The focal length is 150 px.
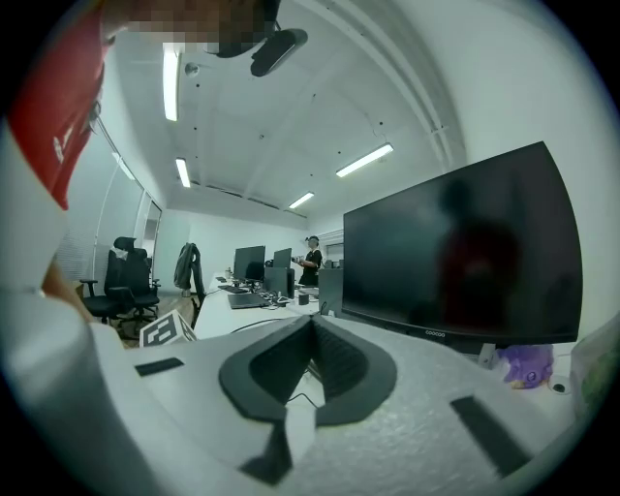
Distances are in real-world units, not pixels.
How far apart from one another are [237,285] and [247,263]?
0.329 metres

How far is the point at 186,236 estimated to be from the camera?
362.3cm

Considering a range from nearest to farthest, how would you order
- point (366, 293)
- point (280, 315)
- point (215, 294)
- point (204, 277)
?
point (366, 293) < point (280, 315) < point (215, 294) < point (204, 277)

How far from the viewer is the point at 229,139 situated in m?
2.450

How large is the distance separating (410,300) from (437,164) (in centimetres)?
351.3

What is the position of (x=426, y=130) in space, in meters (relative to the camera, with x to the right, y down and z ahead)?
(1.570, -1.552, 1.380)

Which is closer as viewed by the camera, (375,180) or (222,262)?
(375,180)

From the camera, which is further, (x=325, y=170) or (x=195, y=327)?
(x=325, y=170)

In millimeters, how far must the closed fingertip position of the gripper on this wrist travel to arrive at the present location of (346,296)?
419

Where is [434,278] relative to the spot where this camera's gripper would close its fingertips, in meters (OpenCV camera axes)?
(0.275, 0.024, 0.154)

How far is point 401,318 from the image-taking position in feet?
1.016

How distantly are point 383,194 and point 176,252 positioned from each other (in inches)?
232.92

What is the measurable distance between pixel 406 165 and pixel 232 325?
3926 millimetres

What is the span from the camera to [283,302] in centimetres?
88.6

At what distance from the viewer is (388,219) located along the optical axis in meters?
0.382

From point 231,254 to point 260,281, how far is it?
3693mm

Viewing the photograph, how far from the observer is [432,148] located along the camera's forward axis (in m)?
2.122

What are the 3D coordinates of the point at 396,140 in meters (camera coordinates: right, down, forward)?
(1.637, -1.984, 2.245)

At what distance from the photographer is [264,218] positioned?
5228mm

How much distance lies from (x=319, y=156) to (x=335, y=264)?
3566 mm

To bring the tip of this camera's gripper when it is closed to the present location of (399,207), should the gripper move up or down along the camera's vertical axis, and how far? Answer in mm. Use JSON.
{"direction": "up", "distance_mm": 150}

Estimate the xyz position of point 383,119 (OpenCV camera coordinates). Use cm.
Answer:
(120.9, -210.8, 189.1)

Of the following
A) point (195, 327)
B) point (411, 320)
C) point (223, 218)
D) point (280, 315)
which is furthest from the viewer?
point (223, 218)

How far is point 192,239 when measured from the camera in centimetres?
373.3

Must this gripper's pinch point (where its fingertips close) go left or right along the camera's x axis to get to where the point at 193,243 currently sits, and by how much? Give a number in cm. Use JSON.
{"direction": "left", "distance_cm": 97.9}

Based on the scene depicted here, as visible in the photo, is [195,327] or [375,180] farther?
[375,180]

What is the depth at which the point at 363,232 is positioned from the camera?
0.456 meters
